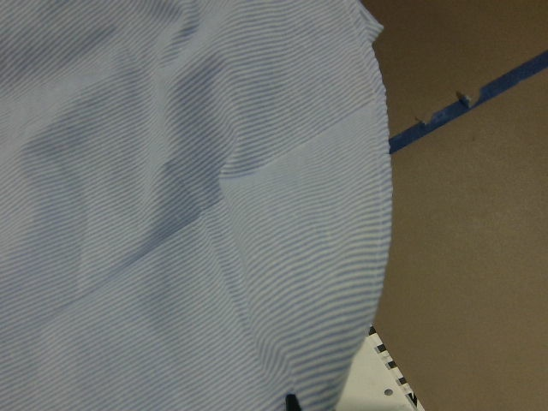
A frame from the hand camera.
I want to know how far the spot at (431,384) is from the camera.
33.8 cm
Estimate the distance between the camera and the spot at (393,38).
25.1 cm
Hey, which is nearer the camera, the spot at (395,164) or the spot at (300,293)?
the spot at (300,293)
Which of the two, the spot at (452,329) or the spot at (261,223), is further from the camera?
the spot at (452,329)
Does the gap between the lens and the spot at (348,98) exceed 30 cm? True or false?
false
